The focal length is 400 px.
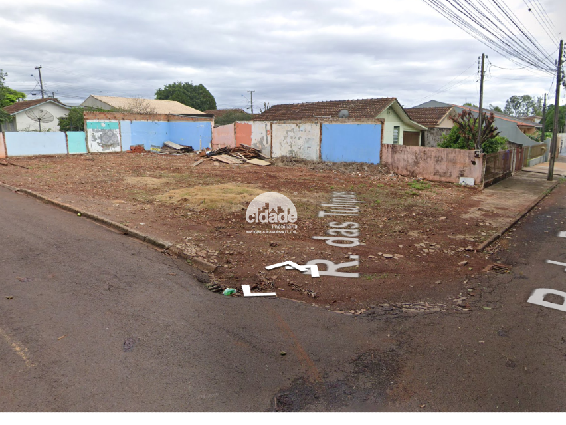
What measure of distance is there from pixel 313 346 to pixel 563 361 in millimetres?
2340

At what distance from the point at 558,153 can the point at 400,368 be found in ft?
128

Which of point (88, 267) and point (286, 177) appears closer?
point (88, 267)

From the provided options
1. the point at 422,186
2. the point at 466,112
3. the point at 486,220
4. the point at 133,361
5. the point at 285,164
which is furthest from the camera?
the point at 285,164

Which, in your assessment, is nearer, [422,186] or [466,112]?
[422,186]

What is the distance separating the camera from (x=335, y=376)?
3476 mm

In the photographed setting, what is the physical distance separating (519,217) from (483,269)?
491 centimetres

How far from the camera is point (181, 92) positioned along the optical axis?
192ft

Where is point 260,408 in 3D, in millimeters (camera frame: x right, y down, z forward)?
(-170, 1475, 2995)

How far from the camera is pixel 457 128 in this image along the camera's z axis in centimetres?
1819

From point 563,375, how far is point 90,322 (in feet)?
14.9

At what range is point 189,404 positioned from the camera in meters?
2.99

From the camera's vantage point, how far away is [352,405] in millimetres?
3092

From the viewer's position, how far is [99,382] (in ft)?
10.4

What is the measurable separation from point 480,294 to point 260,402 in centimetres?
375

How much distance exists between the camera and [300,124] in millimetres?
22004

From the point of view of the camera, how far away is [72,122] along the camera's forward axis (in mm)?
31037

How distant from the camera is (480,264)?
6.80 metres

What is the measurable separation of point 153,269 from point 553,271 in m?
6.25

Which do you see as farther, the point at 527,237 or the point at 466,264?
the point at 527,237

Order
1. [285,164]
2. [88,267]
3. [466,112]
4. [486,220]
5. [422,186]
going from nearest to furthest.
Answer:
[88,267], [486,220], [422,186], [466,112], [285,164]

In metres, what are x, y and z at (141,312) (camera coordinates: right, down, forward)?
(-1.60, 1.14, 4.47)

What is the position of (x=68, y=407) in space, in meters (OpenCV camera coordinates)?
(-1.57, 1.42, 2.86)
